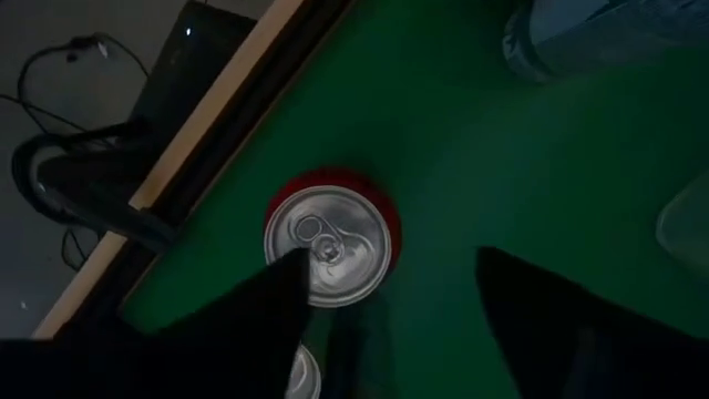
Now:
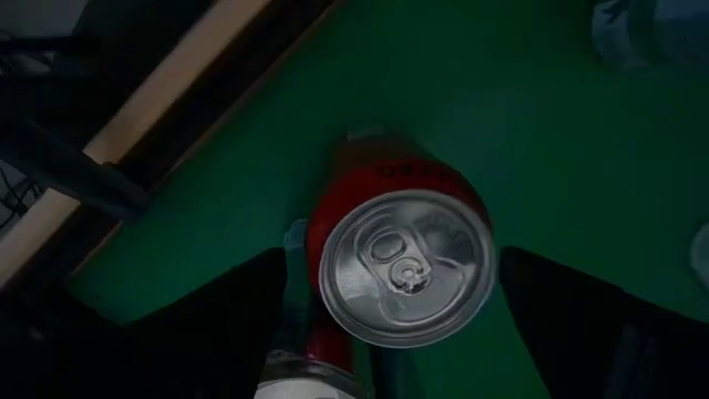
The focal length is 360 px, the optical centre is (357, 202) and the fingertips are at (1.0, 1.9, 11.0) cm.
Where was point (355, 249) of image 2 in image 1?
[289, 233]
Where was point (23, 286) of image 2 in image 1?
[87, 314]
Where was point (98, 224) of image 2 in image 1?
[141, 258]
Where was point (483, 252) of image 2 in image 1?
[380, 227]
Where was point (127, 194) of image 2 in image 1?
[160, 230]
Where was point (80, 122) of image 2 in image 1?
[127, 184]
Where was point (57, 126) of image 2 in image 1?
[111, 188]
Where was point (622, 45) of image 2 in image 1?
[526, 67]
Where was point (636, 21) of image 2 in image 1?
[525, 47]
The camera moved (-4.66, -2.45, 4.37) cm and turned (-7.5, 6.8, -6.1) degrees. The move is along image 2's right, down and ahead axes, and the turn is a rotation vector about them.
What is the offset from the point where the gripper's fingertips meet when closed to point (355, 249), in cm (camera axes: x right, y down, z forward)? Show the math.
In image 1: (289, 233)
Lens distortion: small
Corrected for the turn = (289, 233) rotated by (7.5, -6.8, 6.1) degrees = (243, 176)
Shift in x = 243 - 355 = -112 px
Pixels from centre = 243 - 357 = -114 px
Depth = (focal length * move right - pixels from centre * move ahead) / shift = (360 * (-4.66) - (-114) * 4.37) / (-112) = (-1677.6 - (-498.18)) / (-112) = -1179.42 / (-112) = 10.5 cm
Right of the camera = (x - centre x) * depth / focal length = (355 - 357) * 10.5 / 360 = -0.1 cm
Down from the camera = (y - centre y) * depth / focal length = (249 - 202) * 10.5 / 360 = 1.4 cm
Offset = (right, down, depth) - fingertips = (-0.1, 1.4, 10.5) - (1.0, 1.9, 11.0) = (-1.1, -0.5, -0.5) cm
Is that point where the fingertips would close? yes
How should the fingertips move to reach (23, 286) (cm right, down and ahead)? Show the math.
In image 1: (87, 314)
Lens distortion: small
Corrected for the turn = (87, 314) rotated by (7.5, -6.8, 6.1) degrees = (14, 240)
Shift in y = 240 - 286 = -46 px
Pixels from centre = 240 - 202 = 38 px
Depth = (focal length * move down - pixels from centre * move ahead) / shift = (360 * (-2.45) - 38 * 4.37) / (-46) = (-882 - 166.06) / (-46) = -1048.06 / (-46) = 22.8 cm
Right of the camera: about -21.4 cm
Down from the camera: about 5.4 cm
Offset = (right, down, depth) - fingertips = (-21.4, 5.4, 22.8) - (1.0, 1.9, 11.0) = (-22.4, 3.5, 11.8) cm
Is that point where the fingertips would close? no
